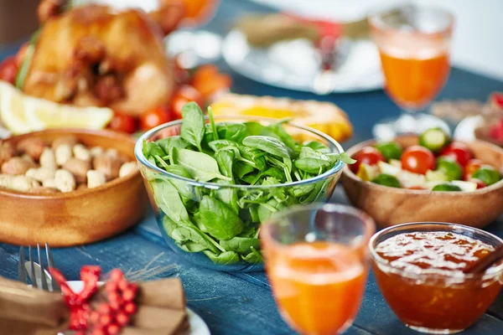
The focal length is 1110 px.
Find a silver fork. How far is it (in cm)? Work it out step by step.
Pixel: (39, 266)
Opposite edges: (22, 246), (50, 291)
Apparent span = √((50 - 22)² + (291 - 246)²) = 53 px
Physical span ≈ 4.7 cm
Depth = focal length × physical span / apparent span = 1110 × 4.7 / 53 = 98.4 cm
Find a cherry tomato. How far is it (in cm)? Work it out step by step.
Pixel: (417, 159)
Opposite edges: (401, 157), (434, 162)
Apparent span = √((434 - 401)² + (162 - 157)²) = 33 px
Physical span ≈ 3.5 cm
Depth = focal length × physical span / apparent span = 1110 × 3.5 / 33 = 117.7 cm
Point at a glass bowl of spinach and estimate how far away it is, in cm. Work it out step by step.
Pixel: (232, 182)
Opposite edges: (150, 198), (348, 157)
Apparent span = √((348 - 150)² + (198 - 157)²) = 202 px
Physical span ≈ 18.7 cm
Depth = focal length × physical span / apparent span = 1110 × 18.7 / 202 = 102.8 cm
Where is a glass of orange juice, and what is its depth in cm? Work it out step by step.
Pixel: (412, 64)
Opposite edges: (409, 132), (414, 7)
Apparent span = √((414 - 409)² + (132 - 7)²) = 125 px
Physical span ≈ 15.4 cm
Depth = focal length × physical span / apparent span = 1110 × 15.4 / 125 = 136.8 cm
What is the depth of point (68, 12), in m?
1.375
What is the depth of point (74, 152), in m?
1.161
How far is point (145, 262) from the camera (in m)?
1.076
